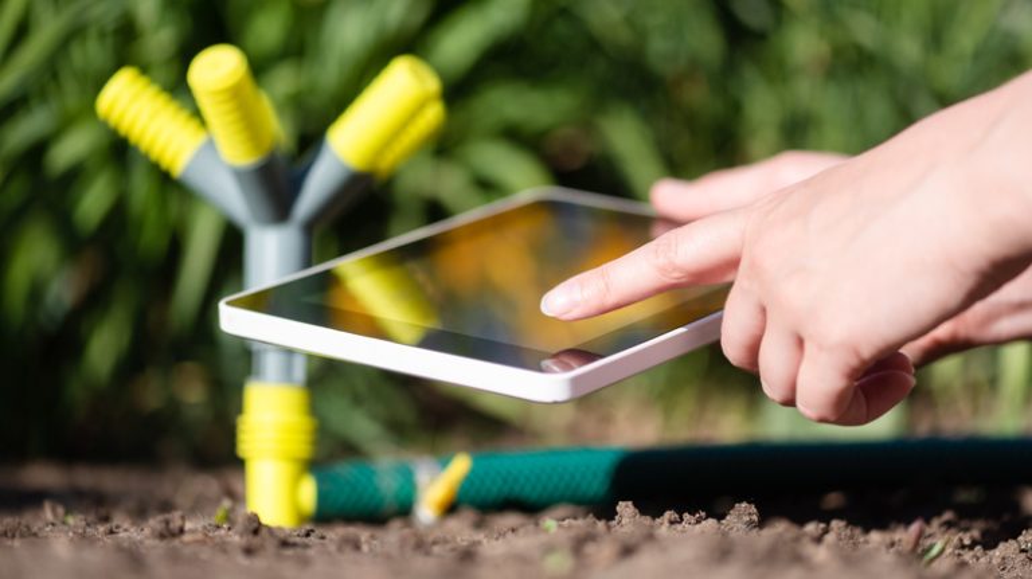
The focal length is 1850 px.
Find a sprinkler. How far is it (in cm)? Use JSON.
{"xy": [274, 218], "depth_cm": 68.8}
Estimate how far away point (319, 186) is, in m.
0.69
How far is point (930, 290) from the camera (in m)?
0.54
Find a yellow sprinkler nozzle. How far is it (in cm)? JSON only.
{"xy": [233, 105], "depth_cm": 64.5}
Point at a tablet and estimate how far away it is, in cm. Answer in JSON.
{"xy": [485, 301], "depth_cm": 67.3}
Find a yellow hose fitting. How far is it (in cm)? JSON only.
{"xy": [277, 452], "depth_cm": 67.0}
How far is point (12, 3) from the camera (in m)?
0.89
